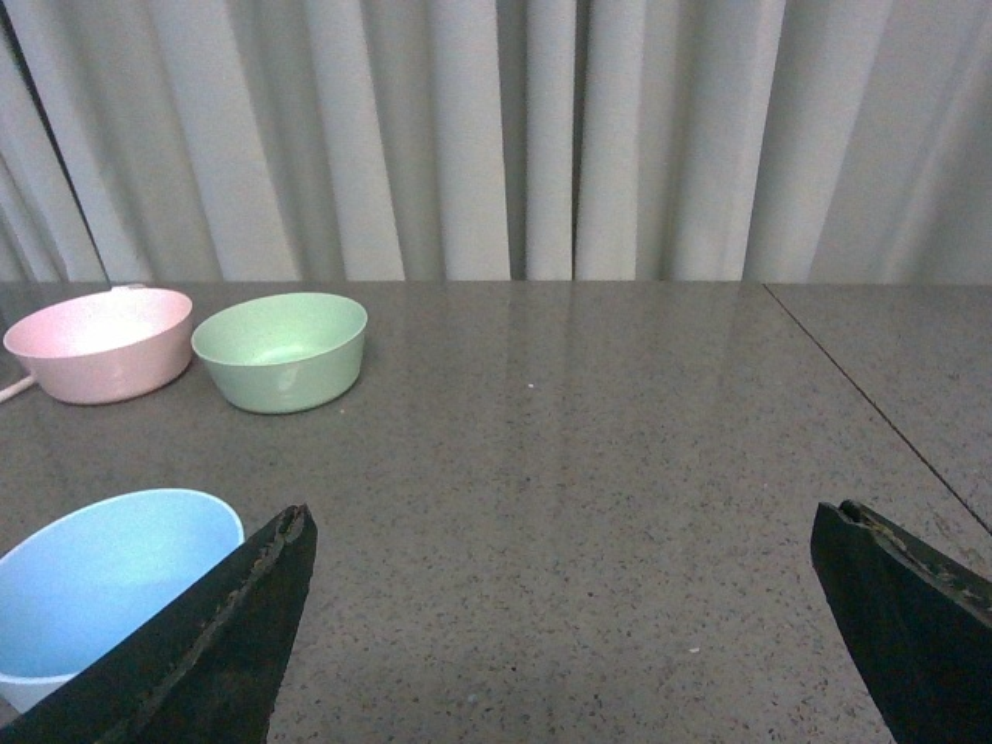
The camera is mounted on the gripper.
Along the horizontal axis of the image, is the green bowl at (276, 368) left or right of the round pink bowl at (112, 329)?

right

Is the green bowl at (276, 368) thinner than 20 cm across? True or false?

true

